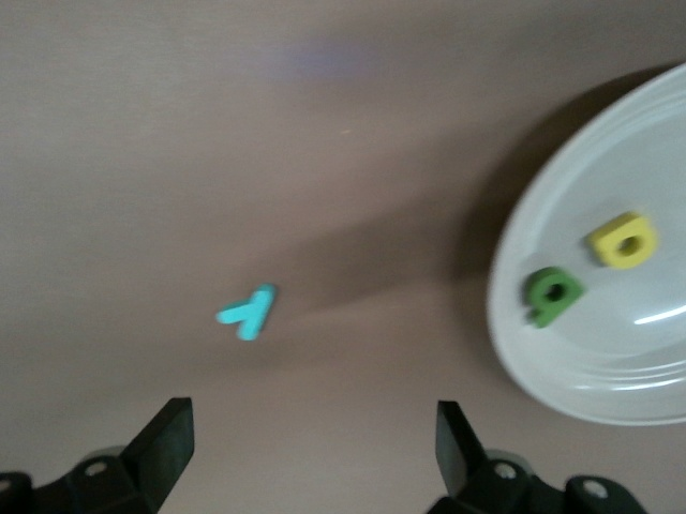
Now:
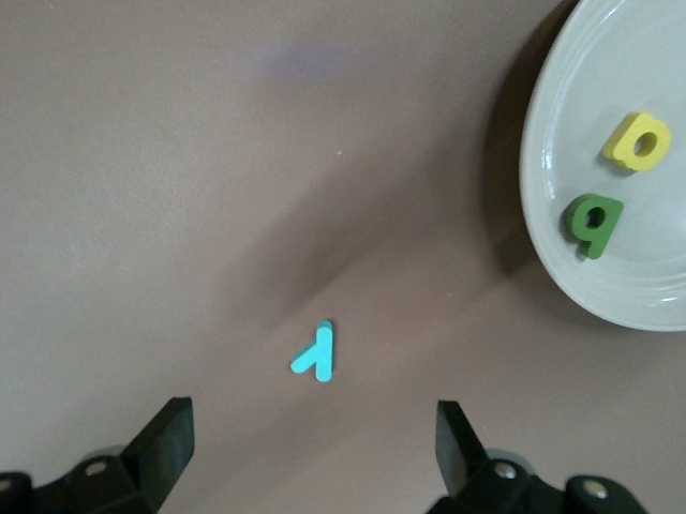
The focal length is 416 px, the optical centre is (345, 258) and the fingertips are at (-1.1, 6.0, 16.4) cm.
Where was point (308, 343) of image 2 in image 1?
[243, 300]
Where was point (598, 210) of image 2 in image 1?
[561, 286]
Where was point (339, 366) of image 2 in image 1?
[266, 331]
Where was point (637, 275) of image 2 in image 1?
[566, 356]
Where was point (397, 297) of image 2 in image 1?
[346, 289]
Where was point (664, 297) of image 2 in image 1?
[580, 383]
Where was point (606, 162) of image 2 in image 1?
[587, 246]
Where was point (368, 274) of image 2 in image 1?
[327, 258]
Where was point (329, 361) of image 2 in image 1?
[258, 323]
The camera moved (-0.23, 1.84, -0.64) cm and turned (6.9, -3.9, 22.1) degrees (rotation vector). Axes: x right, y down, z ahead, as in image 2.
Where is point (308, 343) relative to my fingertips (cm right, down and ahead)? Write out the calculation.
Match in image 1: (243, 300)
Lens distortion: small
Without the rotation = (243, 300) rotated by (-6.9, 3.9, -22.1) degrees = (303, 380)
Disparity in y = 380 − 343 = 37 px
Pixels from centre = 380 − 258 = 122 px
Depth = (focal length × move down − pixels from centre × move ahead) / disparity = (416 × 1.84 − 122 × (-0.64)) / 37 = (765.44 − (-78.08)) / 37 = 843.52 / 37 = 22.8 cm
Right of the camera = (x − centre x) × depth / focal length = (308 − 345) × 22.8 / 416 = -2.0 cm
Down from the camera = (y − centre y) × depth / focal length = (343 − 258) × 22.8 / 416 = 4.7 cm
From the fingertips = (right, down, depth) − fingertips = (-2.0, 4.7, 22.8) − (-1.1, 6.0, 16.4) = (-0.9, -1.3, 6.4) cm
Would closing now pinch that exact spot? no
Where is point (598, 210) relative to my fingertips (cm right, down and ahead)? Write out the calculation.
Match in image 1: (561, 286)
Lens distortion: small
Without the rotation = (561, 286) rotated by (-6.9, 3.9, -22.1) degrees = (603, 245)
Disparity in y = 245 − 210 = 35 px
Pixels from centre = 245 − 258 = -13 px
Depth = (focal length × move down − pixels from centre × move ahead) / disparity = (416 × 1.84 − (-13) × (-0.64)) / 35 = (765.44 − 8.32) / 35 = 757.12 / 35 = 21.6 cm
Right of the camera ≈ 13.3 cm
Down from the camera ≈ -2.5 cm
From the fingertips = (right, down, depth) − fingertips = (13.3, -2.5, 21.6) − (-1.1, 6.0, 16.4) = (14.4, -8.5, 5.2) cm
Would closing now pinch that exact spot? no
